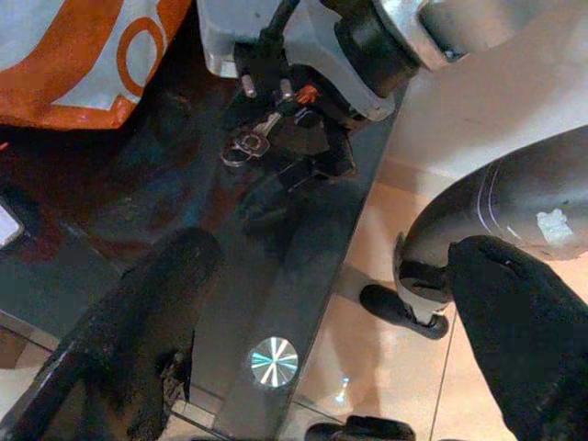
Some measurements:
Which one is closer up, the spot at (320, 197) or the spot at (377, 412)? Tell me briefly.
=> Pretty sure it's the spot at (320, 197).
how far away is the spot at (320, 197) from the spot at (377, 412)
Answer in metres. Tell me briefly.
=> That's roughly 0.584 m.
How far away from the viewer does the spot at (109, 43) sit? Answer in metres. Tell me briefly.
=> Estimated at 0.260 m.
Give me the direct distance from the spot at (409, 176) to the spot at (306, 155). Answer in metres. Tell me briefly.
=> About 0.668 m.
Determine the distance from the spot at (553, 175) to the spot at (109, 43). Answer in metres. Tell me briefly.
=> 0.329 m or so.
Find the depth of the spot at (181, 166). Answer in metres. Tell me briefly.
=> Around 0.276 m.
